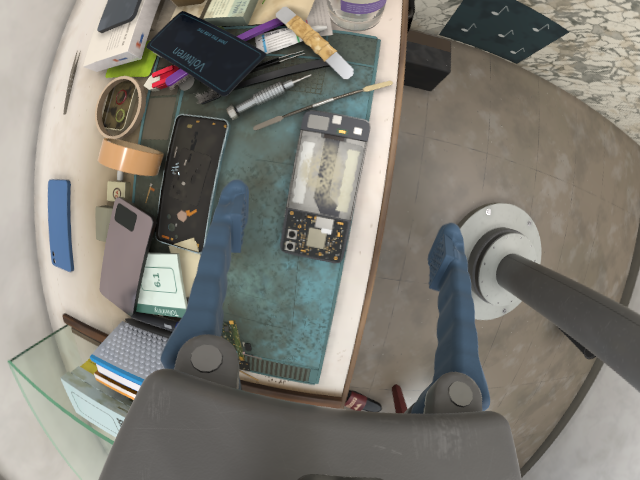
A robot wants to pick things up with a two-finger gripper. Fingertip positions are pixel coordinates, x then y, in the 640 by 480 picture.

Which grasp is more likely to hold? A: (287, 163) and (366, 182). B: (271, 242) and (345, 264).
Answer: A

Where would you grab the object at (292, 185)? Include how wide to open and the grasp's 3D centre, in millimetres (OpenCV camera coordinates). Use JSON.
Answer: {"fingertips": [[283, 180], [363, 196]], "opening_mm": 90, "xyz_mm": [4, -57, 294]}

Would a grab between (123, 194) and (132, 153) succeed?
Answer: No

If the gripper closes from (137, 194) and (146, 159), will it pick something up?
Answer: No

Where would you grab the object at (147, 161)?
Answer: [[125, 178], [136, 137]]

